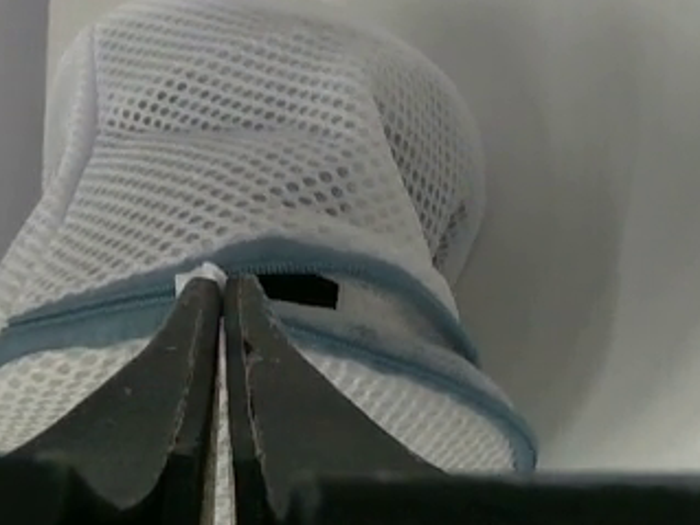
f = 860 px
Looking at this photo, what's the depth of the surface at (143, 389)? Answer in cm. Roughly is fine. 9
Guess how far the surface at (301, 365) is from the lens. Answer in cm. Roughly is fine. 10
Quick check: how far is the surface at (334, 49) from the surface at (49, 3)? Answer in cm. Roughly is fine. 57
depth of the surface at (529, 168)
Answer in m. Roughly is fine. 0.27
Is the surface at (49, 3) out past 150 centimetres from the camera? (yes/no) no
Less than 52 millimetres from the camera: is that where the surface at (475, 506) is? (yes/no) yes
